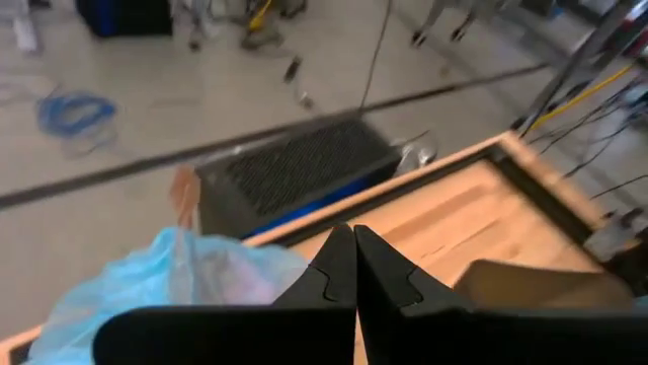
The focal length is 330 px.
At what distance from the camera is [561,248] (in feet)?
2.264

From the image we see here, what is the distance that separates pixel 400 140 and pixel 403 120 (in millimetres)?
217

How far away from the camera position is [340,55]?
2.515 m

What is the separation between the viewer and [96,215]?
128.6cm

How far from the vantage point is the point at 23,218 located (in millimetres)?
1212

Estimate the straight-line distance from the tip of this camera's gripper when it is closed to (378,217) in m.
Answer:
0.531

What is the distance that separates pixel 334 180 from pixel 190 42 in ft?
5.991

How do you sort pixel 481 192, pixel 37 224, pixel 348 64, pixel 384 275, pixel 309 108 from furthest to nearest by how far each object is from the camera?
pixel 348 64 > pixel 309 108 > pixel 37 224 > pixel 481 192 > pixel 384 275

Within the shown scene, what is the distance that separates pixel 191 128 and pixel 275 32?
120.5cm

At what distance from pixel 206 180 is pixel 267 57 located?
1711 millimetres

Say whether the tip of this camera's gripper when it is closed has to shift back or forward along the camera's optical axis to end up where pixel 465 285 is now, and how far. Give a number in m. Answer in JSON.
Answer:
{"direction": "forward", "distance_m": 0.212}

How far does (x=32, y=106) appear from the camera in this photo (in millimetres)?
1557

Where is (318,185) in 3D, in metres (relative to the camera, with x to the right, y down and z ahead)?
(-0.022, -0.002, 0.902)

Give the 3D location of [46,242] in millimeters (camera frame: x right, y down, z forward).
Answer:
(-1017, 207, 1175)

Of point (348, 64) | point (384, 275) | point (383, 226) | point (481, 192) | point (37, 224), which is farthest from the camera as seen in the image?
point (348, 64)

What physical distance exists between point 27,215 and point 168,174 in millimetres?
512

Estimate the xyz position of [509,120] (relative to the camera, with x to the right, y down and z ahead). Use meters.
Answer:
(1.392, -0.497, 2.475)

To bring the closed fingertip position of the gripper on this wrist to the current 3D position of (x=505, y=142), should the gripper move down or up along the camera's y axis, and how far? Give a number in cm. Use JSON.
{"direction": "up", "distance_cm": 13.6}

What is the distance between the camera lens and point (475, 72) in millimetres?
2823

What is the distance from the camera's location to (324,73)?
7.601 feet

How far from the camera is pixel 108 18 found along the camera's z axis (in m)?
1.921

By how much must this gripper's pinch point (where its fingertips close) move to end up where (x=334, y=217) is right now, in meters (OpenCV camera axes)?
(0.004, 0.039, 0.489)

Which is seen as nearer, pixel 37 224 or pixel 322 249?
pixel 322 249

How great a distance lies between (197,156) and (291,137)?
79.5cm

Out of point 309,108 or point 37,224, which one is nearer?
point 37,224

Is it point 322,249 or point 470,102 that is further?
point 470,102

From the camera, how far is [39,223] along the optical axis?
1.215 metres
